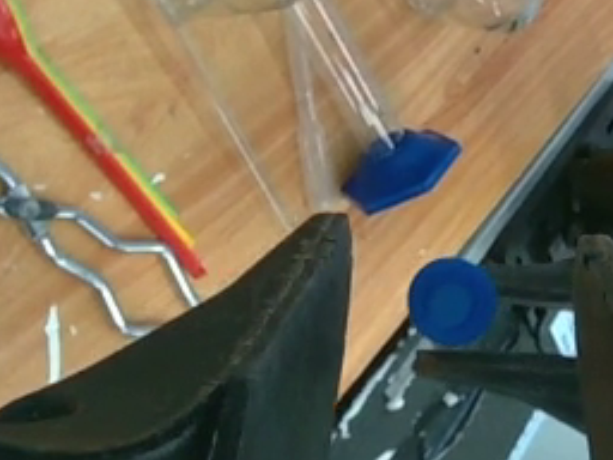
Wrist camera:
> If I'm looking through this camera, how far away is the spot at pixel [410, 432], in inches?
Roughly 18.6 inches.
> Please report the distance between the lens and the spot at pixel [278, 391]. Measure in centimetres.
Roughly 9.3 centimetres.
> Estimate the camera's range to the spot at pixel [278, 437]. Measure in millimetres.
Roughly 94 millimetres.
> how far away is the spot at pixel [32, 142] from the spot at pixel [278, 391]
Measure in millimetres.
Roughly 247 millimetres.
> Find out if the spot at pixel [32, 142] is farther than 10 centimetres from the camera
Yep.
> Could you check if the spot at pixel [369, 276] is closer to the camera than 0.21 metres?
Nope.
